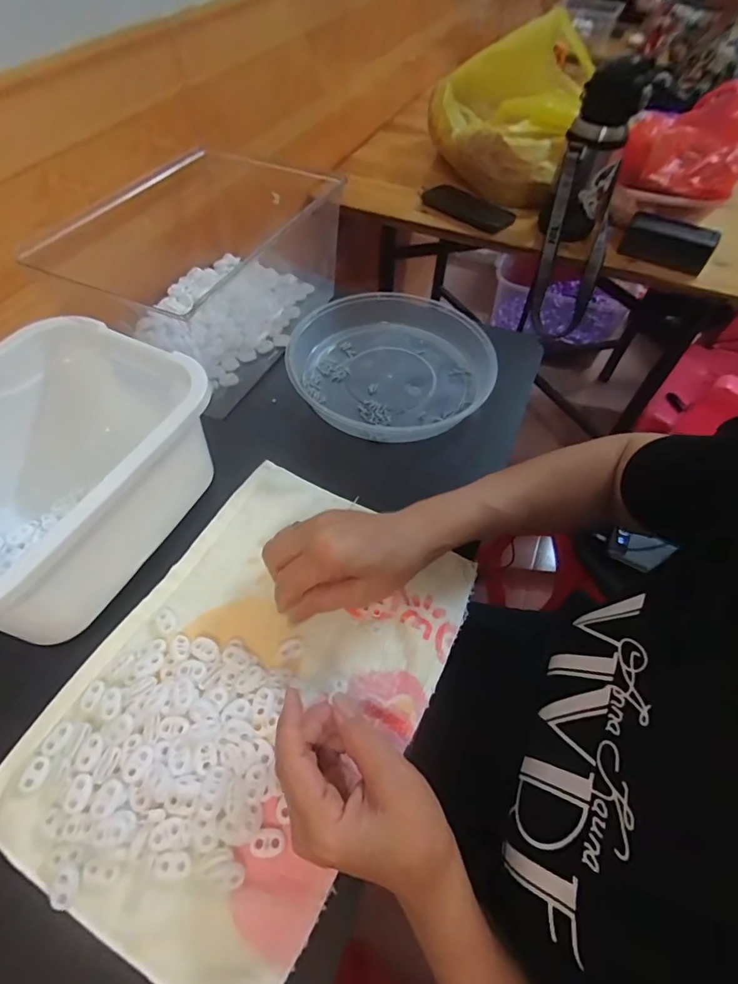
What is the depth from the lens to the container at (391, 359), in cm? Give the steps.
Edges: (285, 368), (498, 368)
Physical span across the view ≈ 24.5 cm
Span in pixels = 498 − 285 = 213 px
Focal length ≈ 460 px
Distance = focal length × physical span / span in pixels = 460 × 24.5 / 213 = 52.9 cm
